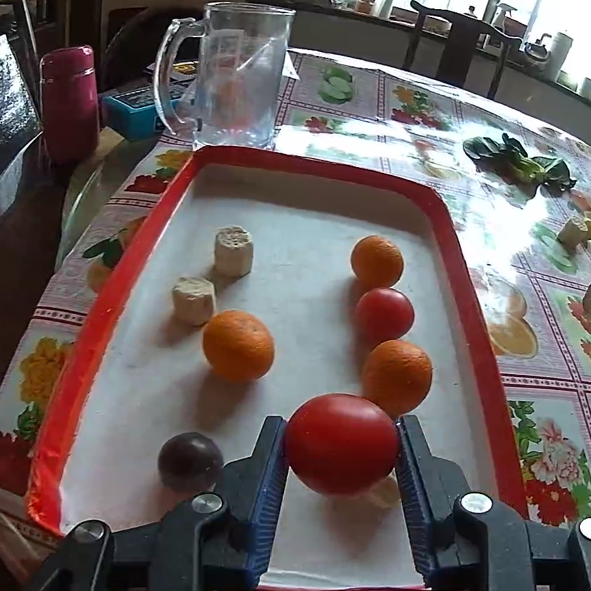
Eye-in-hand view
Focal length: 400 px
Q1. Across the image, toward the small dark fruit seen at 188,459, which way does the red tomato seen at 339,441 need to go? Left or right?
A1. left

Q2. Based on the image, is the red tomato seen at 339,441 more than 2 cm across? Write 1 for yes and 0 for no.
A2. 1

